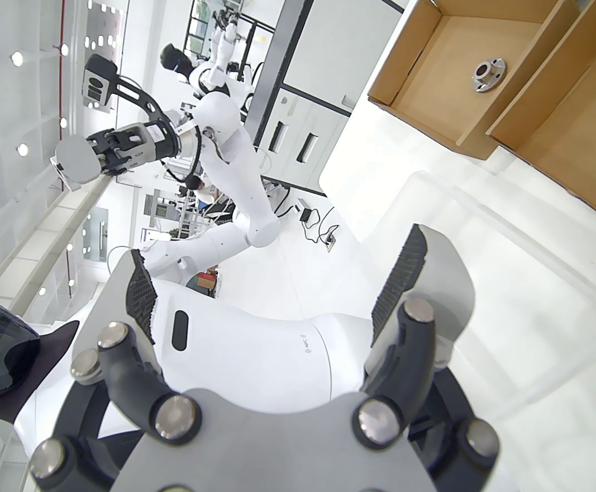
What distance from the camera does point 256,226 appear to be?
60.0 centimetres

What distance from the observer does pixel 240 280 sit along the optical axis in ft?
12.991

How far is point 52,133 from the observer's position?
385.5cm

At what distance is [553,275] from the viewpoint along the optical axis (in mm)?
321

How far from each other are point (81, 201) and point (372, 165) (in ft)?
17.525

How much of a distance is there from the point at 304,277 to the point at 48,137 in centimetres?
469.5

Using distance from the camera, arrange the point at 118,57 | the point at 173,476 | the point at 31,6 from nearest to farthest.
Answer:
the point at 173,476 → the point at 31,6 → the point at 118,57

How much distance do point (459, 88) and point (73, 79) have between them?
18.003 feet

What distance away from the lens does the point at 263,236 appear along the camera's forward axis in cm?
62.1

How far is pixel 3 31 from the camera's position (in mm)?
2445

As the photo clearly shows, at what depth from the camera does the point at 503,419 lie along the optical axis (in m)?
0.338

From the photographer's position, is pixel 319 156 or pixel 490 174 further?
pixel 319 156

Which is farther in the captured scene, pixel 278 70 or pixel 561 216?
pixel 278 70

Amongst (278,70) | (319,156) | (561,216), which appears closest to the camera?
(561,216)

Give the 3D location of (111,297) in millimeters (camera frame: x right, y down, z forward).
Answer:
(-67, 19, 90)

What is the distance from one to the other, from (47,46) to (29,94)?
0.751 metres

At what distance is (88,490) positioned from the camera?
5.1 centimetres

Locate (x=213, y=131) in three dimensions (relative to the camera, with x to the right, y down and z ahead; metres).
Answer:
(-0.149, -0.192, 0.435)

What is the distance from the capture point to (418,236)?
9.6 cm

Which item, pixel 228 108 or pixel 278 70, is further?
pixel 278 70

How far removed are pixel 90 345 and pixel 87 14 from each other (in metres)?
5.599

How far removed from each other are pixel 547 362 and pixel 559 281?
9.5 cm

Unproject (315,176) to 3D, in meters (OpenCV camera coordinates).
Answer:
(0.060, -0.309, 1.209)
